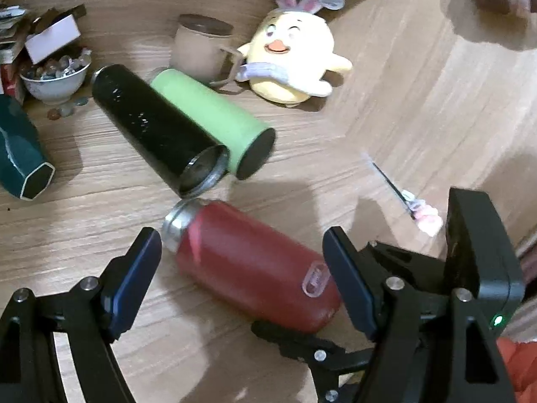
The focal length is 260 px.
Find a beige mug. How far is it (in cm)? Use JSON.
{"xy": [201, 47], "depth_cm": 35.6}
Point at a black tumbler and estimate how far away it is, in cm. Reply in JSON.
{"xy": [183, 154], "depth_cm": 21.5}
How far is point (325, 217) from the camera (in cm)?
28.9
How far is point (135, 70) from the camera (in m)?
0.407
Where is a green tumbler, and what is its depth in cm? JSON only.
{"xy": [248, 139], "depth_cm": 25.6}
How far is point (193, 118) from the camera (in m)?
0.279
